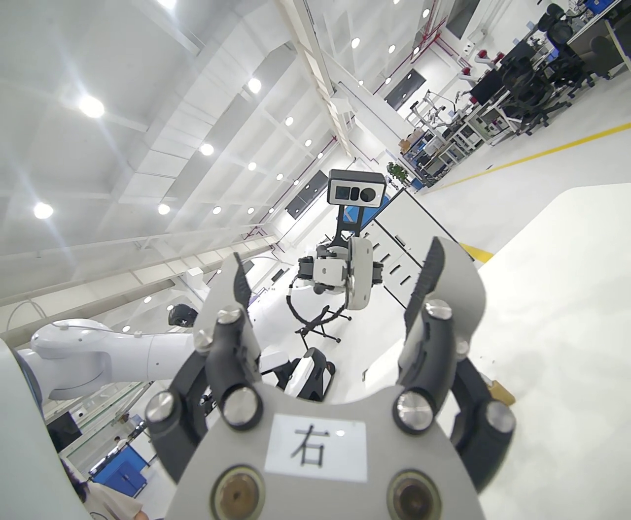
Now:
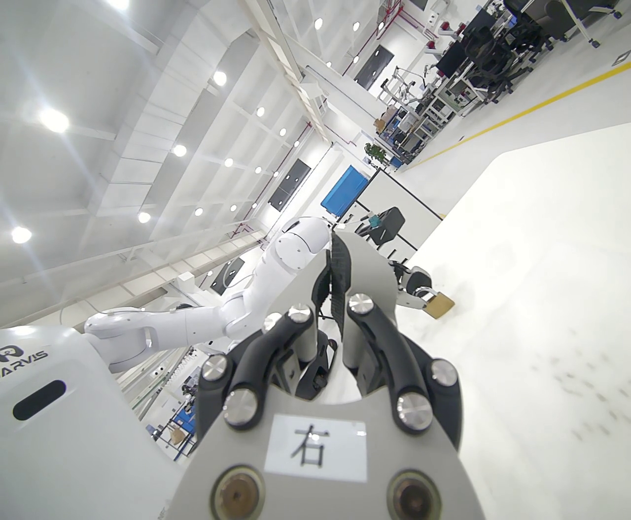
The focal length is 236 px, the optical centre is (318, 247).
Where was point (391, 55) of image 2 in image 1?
[423, 79]
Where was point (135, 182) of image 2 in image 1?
[160, 174]
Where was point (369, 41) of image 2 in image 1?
[403, 64]
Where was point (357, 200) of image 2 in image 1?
[375, 218]
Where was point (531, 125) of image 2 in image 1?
[570, 161]
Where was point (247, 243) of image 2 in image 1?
[259, 247]
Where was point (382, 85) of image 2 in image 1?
[412, 107]
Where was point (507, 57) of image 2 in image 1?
[545, 90]
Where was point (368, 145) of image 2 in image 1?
[390, 164]
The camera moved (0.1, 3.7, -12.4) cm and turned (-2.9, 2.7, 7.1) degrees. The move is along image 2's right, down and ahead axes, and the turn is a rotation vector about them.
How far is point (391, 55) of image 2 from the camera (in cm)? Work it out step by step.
Same point in image 1: (423, 79)
Lens distortion: too large to triangulate
Depth ≈ 613.0 cm
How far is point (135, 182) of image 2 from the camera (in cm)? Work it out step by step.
Same point in image 1: (160, 174)
Lens distortion: too large to triangulate
Depth ≈ 381.6 cm
